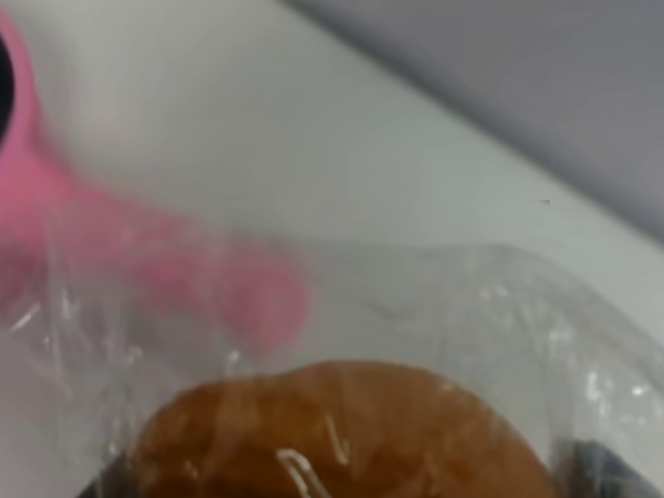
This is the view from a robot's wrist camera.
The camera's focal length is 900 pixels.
(1) The surface at <472, 25> — depth? I need it in centimeters.
Solution: Depth: 25.8 cm.
(2) What depth would a depth sensor at the camera report for the surface at <541, 20>? I need it in centimeters.
Solution: Roughly 23.9 cm from the viewpoint.
(3) Measure how far the surface at <541, 20> and the surface at <193, 218> are from each other. I need it in centimeters.
Solution: Estimated: 10.5 cm.
(4) Compute the depth of the surface at <654, 258> in camera coordinates. I need it in centimeters.
Solution: The depth is 23.5 cm.
(5) Quick one: depth of the surface at <197, 37>? I need it in centimeters.
Solution: About 26.9 cm.
